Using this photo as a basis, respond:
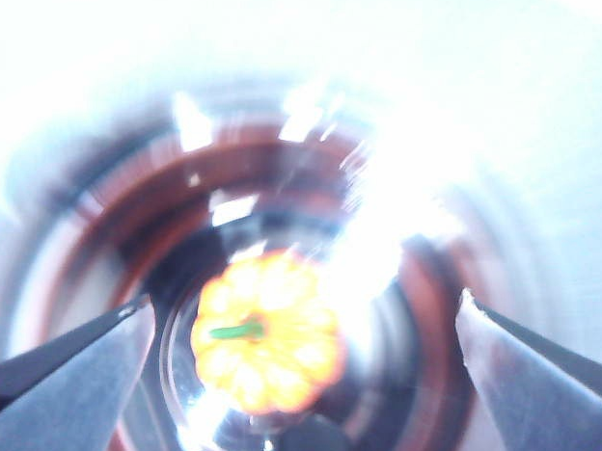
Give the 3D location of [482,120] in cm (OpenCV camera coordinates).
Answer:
(15.5, -9.0, 37.1)

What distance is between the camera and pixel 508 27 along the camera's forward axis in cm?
40.8

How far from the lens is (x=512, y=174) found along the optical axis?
0.352 meters

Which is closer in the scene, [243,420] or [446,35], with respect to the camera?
[243,420]

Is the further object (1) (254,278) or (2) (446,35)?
(2) (446,35)

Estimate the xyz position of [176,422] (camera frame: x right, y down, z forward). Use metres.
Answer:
(-0.072, 0.114, 0.254)

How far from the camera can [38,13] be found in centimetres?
40.2

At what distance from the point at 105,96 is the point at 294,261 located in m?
0.261

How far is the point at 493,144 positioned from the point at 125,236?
0.962 feet

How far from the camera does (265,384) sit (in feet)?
0.660

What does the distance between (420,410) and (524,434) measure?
167 millimetres

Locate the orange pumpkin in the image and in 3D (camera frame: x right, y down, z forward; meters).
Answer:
[264, 331], at (-0.017, 0.049, 0.203)

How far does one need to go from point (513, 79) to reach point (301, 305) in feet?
1.026

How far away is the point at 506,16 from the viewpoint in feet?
1.352

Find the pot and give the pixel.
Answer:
[106,234]

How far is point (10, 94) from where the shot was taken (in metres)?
0.373

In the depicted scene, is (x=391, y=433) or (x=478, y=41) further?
(x=478, y=41)

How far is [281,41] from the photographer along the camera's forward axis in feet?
1.320

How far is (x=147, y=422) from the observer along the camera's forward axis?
0.248 meters
